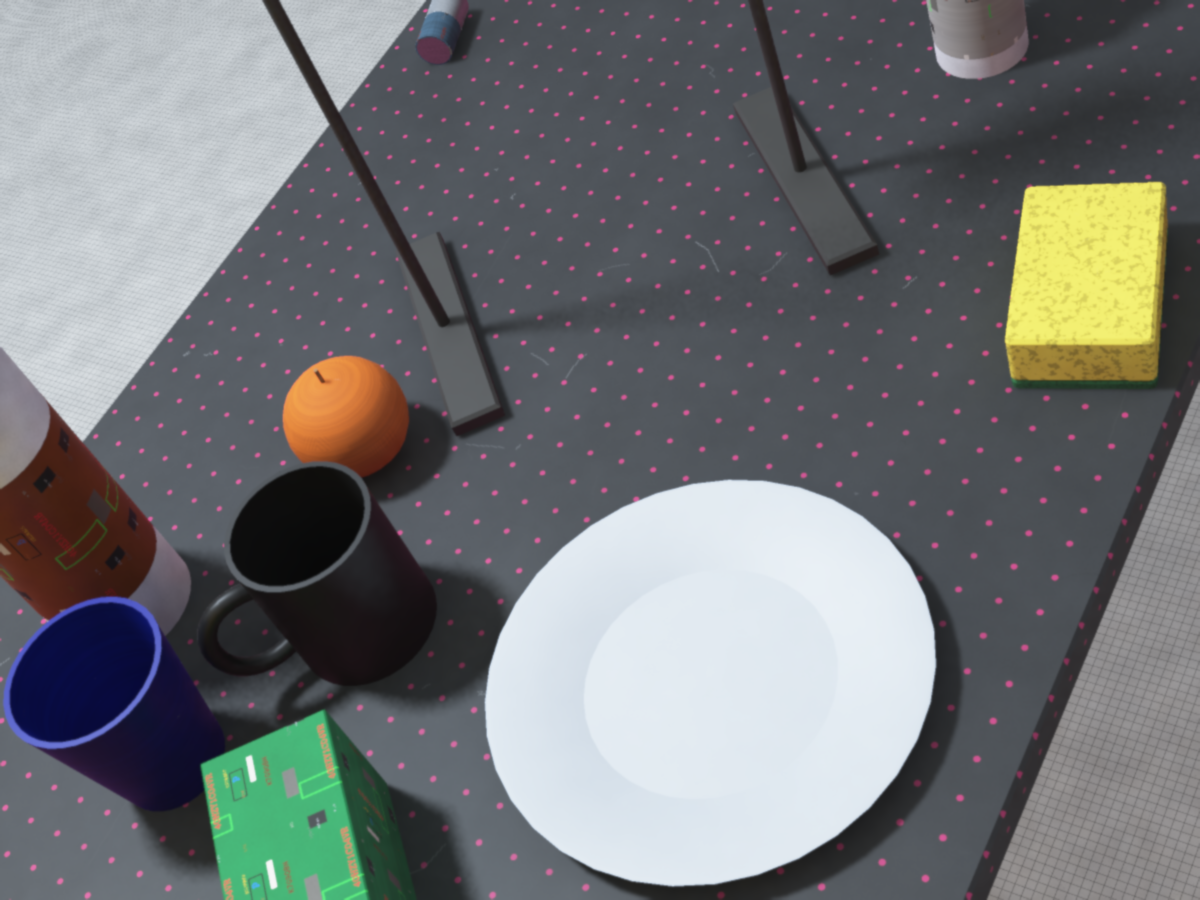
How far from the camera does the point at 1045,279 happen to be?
855mm

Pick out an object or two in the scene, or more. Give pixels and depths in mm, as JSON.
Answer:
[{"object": "plate", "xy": [710, 682], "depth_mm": 808}, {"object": "mug", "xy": [335, 607], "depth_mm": 820}]

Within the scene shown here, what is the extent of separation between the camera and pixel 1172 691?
1.711m

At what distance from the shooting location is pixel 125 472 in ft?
3.341

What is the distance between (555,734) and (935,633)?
186 mm

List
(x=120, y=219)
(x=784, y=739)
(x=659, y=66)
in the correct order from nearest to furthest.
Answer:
(x=784, y=739) → (x=659, y=66) → (x=120, y=219)

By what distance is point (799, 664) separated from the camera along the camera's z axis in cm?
80.0

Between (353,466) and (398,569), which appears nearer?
(398,569)

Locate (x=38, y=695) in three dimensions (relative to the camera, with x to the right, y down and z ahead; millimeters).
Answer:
(-275, 120, 831)

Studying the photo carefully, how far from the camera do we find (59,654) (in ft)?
2.757

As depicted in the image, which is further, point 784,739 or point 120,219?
point 120,219

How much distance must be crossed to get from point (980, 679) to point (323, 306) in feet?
1.603

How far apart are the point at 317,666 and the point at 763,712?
9.18 inches

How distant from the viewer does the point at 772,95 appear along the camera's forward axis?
1.039 m

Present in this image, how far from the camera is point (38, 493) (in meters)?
0.831

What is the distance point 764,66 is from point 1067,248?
288mm

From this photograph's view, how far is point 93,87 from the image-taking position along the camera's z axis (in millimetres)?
2960

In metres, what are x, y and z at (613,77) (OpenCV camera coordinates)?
(0.009, -0.244, 1.113)
